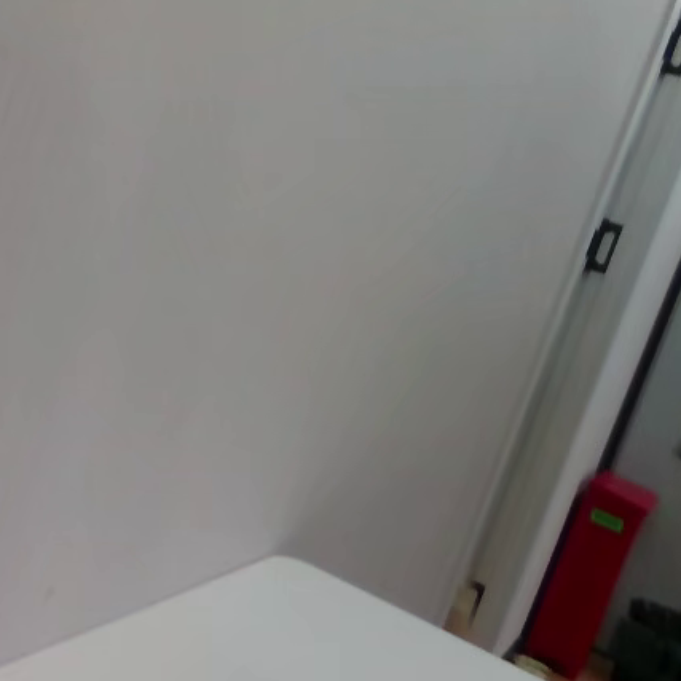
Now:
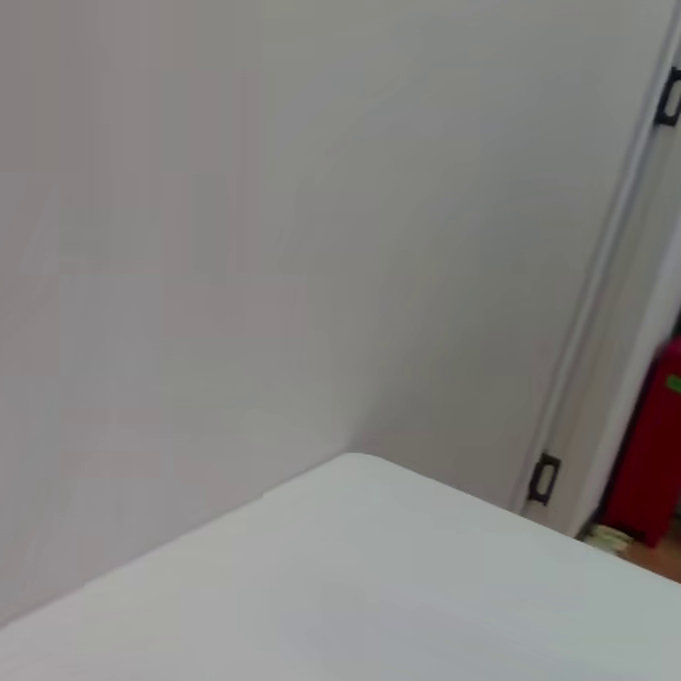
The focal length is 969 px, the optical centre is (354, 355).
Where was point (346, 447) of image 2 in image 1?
[272, 551]
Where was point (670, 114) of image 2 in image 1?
[600, 261]
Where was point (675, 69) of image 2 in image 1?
[606, 220]
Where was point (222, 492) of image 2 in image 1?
[148, 582]
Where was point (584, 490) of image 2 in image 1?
[506, 617]
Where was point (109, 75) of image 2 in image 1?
[87, 191]
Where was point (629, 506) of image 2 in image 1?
[550, 637]
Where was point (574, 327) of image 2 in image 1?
[502, 453]
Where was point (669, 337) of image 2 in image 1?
[594, 471]
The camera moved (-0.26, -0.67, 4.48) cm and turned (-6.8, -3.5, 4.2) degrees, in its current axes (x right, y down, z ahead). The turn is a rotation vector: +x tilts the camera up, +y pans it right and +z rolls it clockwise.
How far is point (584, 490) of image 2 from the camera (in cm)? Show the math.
Match in image 1: (506, 617)
Lens distortion: small
Corrected for the turn = (506, 617) rotated by (6.8, 3.5, -4.2) degrees = (577, 486)
Disparity in x = 577 - 584 = -7 px, too small to triangulate
Depth ≈ 226.2 cm
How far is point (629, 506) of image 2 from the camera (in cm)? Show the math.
Match in image 1: (550, 637)
Lens distortion: small
Corrected for the turn = (550, 637) rotated by (6.8, 3.5, -4.2) degrees = (622, 502)
Disparity in x = 622 - 629 = -7 px, too small to triangulate
Depth ≈ 265.0 cm
